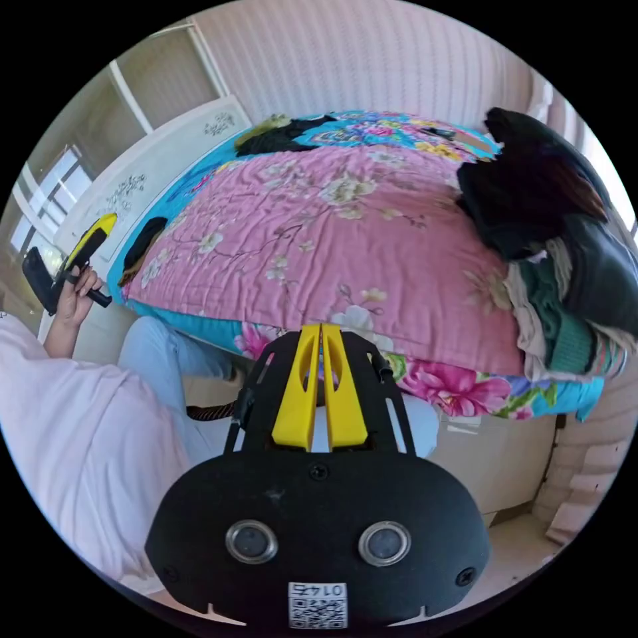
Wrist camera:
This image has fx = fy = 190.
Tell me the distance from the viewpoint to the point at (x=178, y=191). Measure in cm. 83.8 centimeters
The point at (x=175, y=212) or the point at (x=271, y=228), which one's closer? the point at (x=271, y=228)
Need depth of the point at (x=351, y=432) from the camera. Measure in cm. 6.0 centimeters
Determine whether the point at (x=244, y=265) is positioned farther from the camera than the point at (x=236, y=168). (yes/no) no
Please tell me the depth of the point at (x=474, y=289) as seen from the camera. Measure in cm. 29.7 centimeters
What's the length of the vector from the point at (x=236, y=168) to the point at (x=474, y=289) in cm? 110.3 centimeters
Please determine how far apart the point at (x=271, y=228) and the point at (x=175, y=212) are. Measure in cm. 74.2 centimeters
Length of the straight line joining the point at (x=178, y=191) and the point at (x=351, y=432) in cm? 156.5 centimeters
